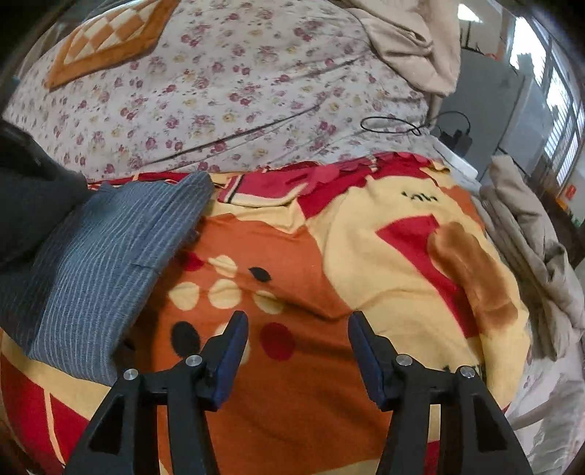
Comparing the surface at (278, 426) with the surface at (244, 249), the nearer to the camera is the surface at (278, 426).
The distance between the lens and the surface at (336, 297) is 0.225 m.
Out of the surface at (292, 223) and the surface at (201, 156), the one further from the camera is the surface at (201, 156).
The distance from the camera to the surface at (242, 130) is 0.386 m.
The surface at (242, 130) lies at a distance from the surface at (336, 297) of about 0.365 m.
Measured in 3D, the distance from the surface at (201, 156) to the surface at (292, 223) is 0.249 m.
Measured in 3D, the distance from the surface at (251, 283) to the surface at (278, 426) is 0.131 m.
From the lens, the surface at (251, 283) is about 0.213 m away.
